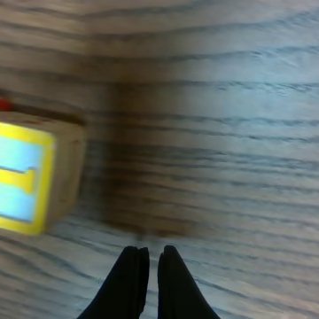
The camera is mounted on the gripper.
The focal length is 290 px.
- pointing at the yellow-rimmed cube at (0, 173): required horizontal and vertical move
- left: 3.8 cm; up: 3.5 cm
